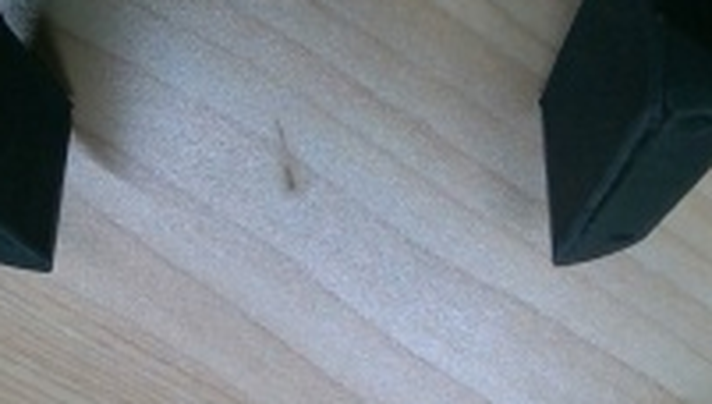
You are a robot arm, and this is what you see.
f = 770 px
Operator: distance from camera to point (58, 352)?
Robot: Approx. 12.5 cm.
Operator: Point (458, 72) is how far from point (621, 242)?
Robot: Approx. 3.3 cm.
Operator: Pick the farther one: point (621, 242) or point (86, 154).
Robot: Point (86, 154).
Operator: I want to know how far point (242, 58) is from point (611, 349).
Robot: Approx. 7.4 cm.
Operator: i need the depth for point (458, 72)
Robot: Approx. 10.4 cm.
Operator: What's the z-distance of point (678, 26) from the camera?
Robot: Approx. 6.3 cm.
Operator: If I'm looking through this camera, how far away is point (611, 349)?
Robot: Approx. 12.4 cm.
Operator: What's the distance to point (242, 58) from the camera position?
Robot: Approx. 10.4 cm.
